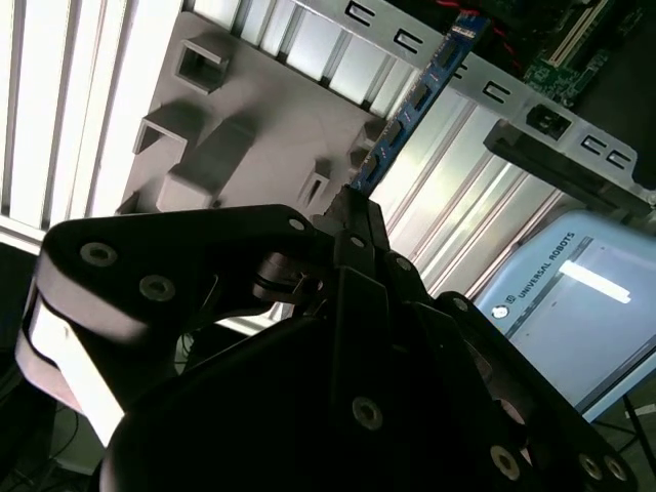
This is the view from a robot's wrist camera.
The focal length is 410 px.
depth of the spot at (x=479, y=318)
11.9 centimeters.
Quick one: the spot at (x=175, y=46) nearer the lens than the spot at (x=87, y=341)? Return a boolean.
False
How far back from the lens is the spot at (x=637, y=270)?
38.9 centimeters.
What distance is the spot at (x=582, y=237) from the camera at?
36.3 centimeters.
